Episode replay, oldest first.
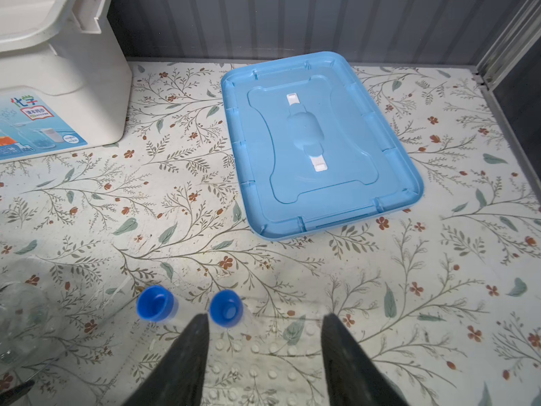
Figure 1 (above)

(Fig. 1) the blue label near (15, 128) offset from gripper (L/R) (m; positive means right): -0.344
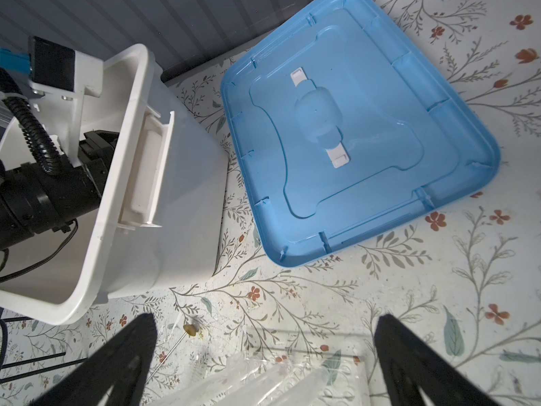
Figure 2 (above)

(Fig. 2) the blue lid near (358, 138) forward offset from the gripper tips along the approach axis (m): 0.207
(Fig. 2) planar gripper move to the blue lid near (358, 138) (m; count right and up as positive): [0.113, 0.022]
